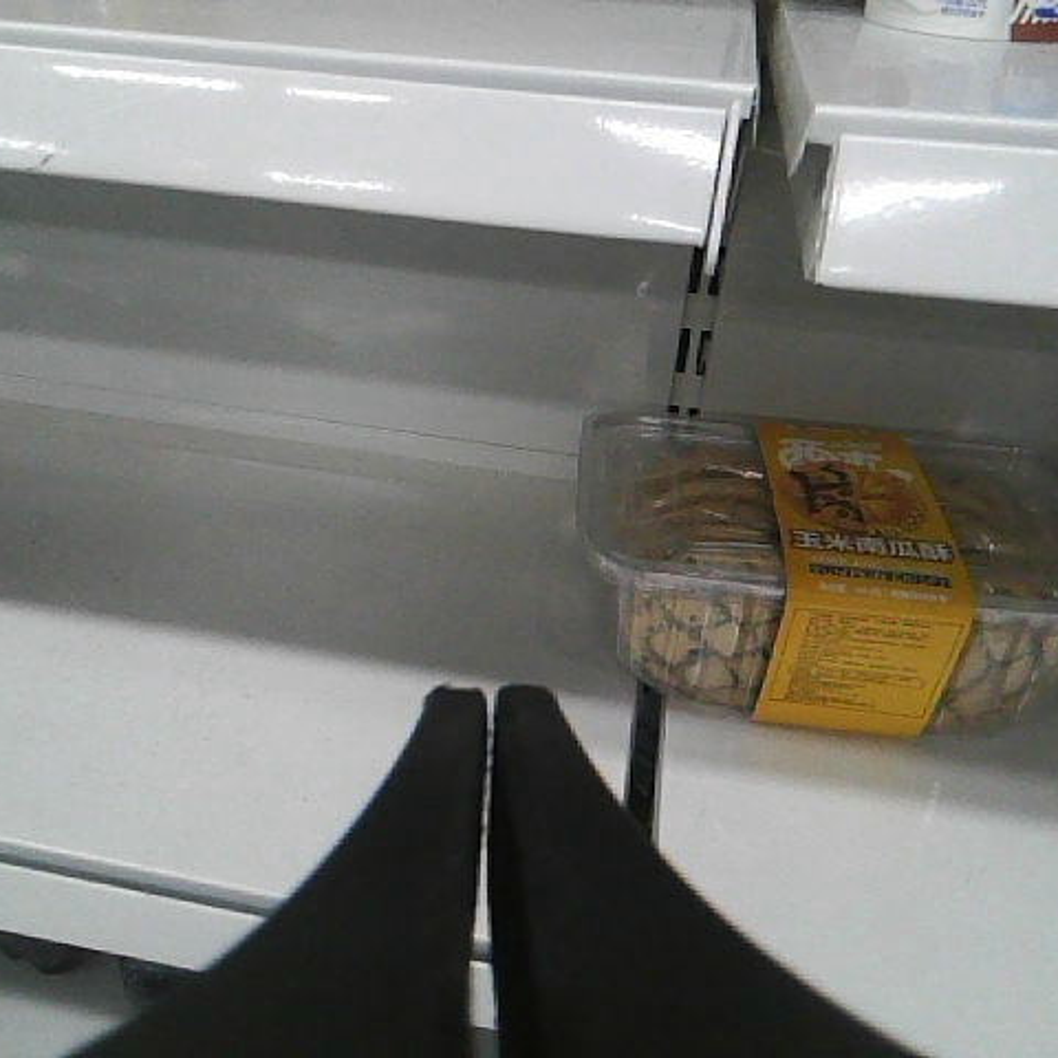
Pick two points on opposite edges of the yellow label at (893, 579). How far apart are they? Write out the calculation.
Real span ~ 7.2 cm
Edges: (787, 578), (968, 581)
Span in pixels = sqrt((968 - 787)**2 + (581 - 578)**2) = 181 px
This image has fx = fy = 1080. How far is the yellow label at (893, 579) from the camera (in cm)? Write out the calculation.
Distance = focal length * real span / span in pixels = 1080 * 7.2 / 181 = 43.0 cm
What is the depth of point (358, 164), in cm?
24.9
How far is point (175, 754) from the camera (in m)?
0.47
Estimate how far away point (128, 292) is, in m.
0.69
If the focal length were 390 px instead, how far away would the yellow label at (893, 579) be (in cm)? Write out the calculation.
Distance = focal length * real span / span in pixels = 390 * 7.2 / 181 = 15.5 cm
